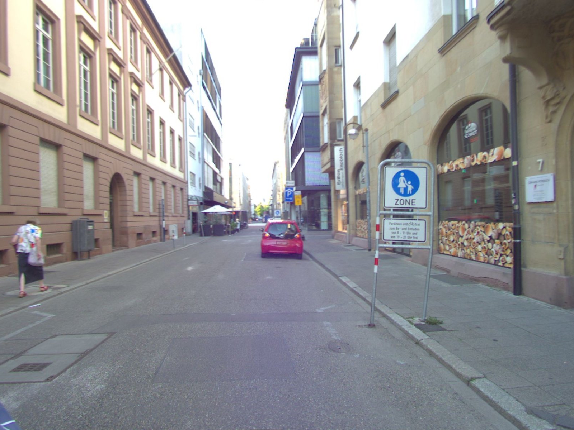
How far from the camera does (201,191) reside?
132 feet

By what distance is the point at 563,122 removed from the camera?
5.32m

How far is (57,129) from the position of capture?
466 inches

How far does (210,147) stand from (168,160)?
21387mm

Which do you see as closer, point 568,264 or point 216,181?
point 568,264

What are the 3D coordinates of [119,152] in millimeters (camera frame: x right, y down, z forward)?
(-8198, -2999, 16945)

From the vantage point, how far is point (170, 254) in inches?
656

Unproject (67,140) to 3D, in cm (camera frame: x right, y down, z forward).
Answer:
(-798, -265, 1250)

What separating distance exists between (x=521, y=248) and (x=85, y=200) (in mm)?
14561

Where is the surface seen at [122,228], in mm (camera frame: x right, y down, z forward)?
(-8432, 645, 17814)

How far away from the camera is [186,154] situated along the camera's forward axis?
32.6 m

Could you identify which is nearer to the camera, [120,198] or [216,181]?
[120,198]

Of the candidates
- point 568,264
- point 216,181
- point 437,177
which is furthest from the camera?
point 216,181

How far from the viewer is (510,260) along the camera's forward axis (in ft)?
22.4

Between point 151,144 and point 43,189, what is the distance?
39.5ft

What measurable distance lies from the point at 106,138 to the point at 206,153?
2799cm

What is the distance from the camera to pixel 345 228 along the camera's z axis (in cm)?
2038

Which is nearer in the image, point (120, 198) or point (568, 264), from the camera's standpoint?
point (568, 264)

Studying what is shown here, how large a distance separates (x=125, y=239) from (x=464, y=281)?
51.4 ft

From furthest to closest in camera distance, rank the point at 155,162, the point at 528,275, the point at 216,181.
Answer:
the point at 216,181 > the point at 155,162 > the point at 528,275

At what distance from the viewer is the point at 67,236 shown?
1222 centimetres

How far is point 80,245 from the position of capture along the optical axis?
12.4m

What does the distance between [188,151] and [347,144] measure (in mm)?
20743
